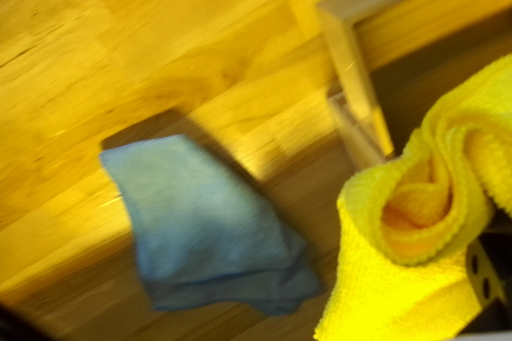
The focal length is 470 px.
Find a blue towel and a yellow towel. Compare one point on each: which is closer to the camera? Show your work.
Blue towel: pixel (218, 250), depth ≈ 47.4 cm
Yellow towel: pixel (509, 136), depth ≈ 12.4 cm
Comparison: 12.4 < 47.4
Closer: yellow towel
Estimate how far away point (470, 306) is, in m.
0.159
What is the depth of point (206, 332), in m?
0.582
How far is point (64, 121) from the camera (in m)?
0.407
